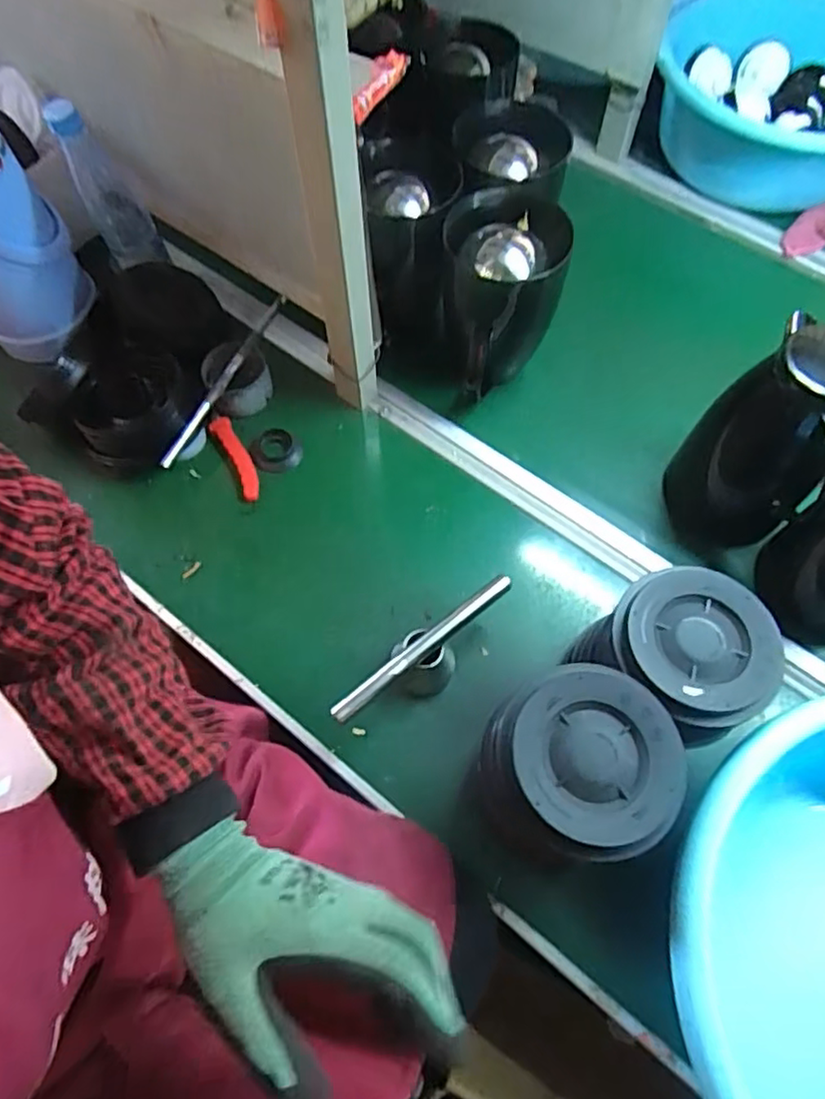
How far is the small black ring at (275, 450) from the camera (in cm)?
74.7
